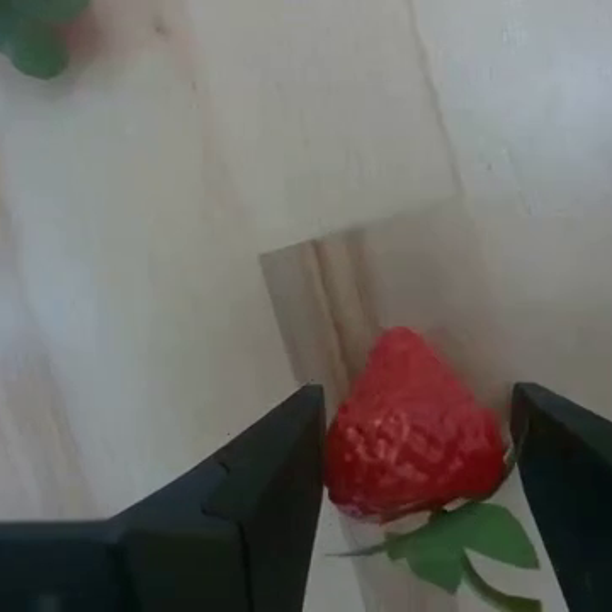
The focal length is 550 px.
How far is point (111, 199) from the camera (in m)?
0.119
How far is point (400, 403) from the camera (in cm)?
9.6
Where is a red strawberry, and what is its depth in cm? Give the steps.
Position in the image: (417, 447)
Opposite edges: (337, 506), (465, 386)
Size in pixels = sqrt((465 - 337)^2 + (506 - 386)^2) = 175 px
Real size: about 3.1 cm
Depth = focal length * real size / size in pixels = 550 * 3.1 / 175 = 9.7 cm
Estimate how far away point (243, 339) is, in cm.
12.1
